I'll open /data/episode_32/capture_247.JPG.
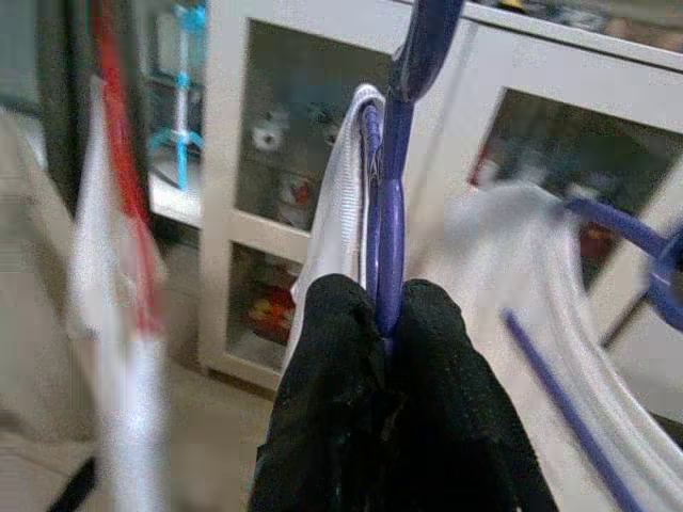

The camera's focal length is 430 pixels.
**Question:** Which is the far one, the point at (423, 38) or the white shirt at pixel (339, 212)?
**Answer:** The white shirt at pixel (339, 212).

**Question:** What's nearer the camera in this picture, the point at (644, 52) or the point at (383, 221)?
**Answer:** The point at (383, 221).

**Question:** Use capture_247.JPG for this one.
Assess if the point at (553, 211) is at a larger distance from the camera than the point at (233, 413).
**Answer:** No.

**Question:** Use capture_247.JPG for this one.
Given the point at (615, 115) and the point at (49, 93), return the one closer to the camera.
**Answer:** The point at (615, 115).

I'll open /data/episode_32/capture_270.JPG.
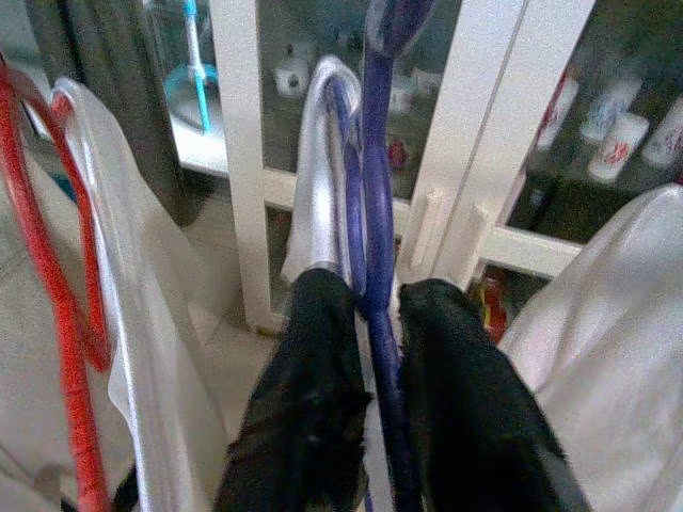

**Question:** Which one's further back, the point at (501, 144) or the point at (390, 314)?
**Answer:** The point at (501, 144).

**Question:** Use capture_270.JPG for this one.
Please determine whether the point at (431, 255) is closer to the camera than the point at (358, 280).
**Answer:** No.

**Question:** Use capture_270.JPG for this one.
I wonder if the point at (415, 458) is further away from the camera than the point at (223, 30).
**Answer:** No.

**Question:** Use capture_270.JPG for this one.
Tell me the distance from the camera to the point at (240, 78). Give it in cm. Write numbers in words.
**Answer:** Fifty-nine centimetres.

